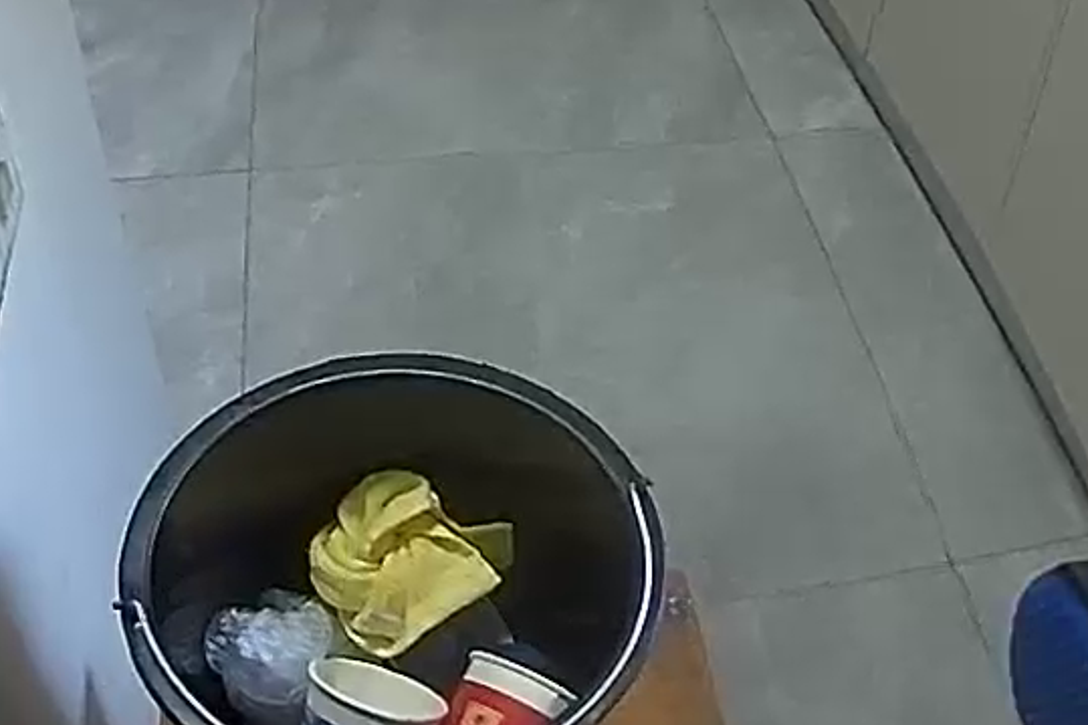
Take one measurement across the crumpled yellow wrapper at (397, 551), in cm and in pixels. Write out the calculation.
Physical span ≈ 8.9 cm
Edges: (353, 486), (447, 623)
Span in the image = √((447 − 353)² + (623 − 486)²) = 166 px
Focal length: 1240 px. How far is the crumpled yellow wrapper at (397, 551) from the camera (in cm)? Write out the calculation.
Distance from the camera = focal length × physical span / span in the image = 1240 × 8.9 / 166 = 66.5 cm
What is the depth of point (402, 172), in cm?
179.1
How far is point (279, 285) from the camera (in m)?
1.621
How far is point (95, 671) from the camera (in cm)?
82.4
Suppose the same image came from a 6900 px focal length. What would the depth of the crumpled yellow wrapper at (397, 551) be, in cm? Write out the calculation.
Distance from the camera = focal length × physical span / span in the image = 6900 × 8.9 / 166 = 369.9 cm
